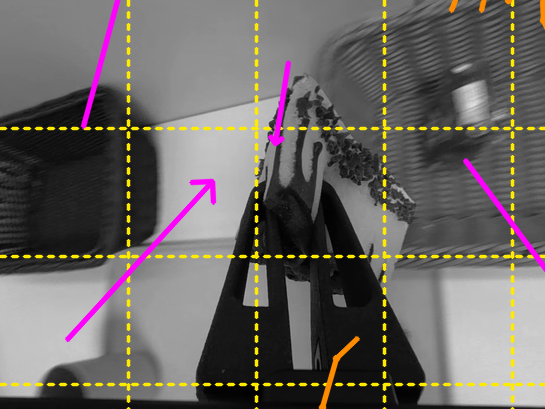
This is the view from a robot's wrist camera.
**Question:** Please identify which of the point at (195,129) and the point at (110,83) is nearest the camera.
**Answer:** The point at (110,83), it seems.

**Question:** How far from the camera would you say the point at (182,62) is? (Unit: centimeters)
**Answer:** Close to 36.1 cm.

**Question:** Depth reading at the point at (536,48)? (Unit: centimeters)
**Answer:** 29.8 cm.

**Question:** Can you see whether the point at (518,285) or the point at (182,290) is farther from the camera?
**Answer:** The point at (182,290), by depth.

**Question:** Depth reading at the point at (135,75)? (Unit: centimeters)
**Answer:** About 38.3 cm.

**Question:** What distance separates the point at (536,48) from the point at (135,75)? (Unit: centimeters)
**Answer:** roughly 36.2 cm

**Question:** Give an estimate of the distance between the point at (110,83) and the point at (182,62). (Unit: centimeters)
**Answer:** That's roughly 9.7 cm.

